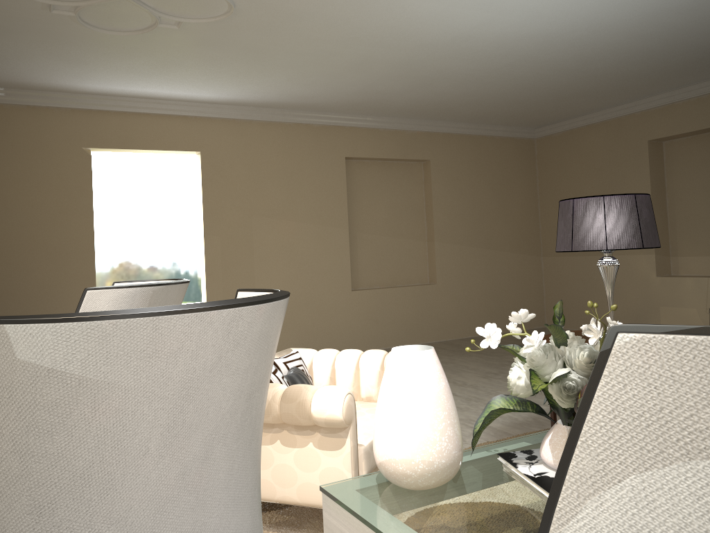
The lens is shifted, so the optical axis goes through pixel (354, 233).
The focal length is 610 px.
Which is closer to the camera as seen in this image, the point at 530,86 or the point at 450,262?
the point at 530,86

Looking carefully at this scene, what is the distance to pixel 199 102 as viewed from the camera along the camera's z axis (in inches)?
213

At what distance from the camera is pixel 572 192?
687cm

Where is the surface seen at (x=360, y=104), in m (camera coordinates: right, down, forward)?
(0.05, -1.21, 5.75)

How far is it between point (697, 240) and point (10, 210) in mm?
6019

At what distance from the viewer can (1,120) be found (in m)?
4.73

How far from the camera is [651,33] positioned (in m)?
4.16

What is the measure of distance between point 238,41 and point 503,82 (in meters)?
2.38

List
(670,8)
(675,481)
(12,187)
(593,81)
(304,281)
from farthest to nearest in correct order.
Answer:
(304,281), (593,81), (12,187), (670,8), (675,481)

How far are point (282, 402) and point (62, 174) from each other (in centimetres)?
374

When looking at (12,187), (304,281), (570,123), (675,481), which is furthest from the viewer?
(570,123)

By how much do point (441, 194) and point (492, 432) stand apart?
3720 mm

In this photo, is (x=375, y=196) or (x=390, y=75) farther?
(x=375, y=196)

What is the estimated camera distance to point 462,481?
18.8 feet

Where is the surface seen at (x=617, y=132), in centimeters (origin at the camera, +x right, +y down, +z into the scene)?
(270, -104, 632)

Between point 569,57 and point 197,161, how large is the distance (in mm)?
3226

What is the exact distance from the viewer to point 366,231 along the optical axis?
636cm

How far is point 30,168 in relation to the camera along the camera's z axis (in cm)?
480

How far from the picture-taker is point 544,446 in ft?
5.59

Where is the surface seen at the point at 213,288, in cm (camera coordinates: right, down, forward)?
(-125, 48, 543)

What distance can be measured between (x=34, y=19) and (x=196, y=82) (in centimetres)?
146

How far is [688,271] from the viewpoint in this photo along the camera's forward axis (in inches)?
234

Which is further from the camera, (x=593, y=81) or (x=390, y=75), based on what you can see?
(x=593, y=81)
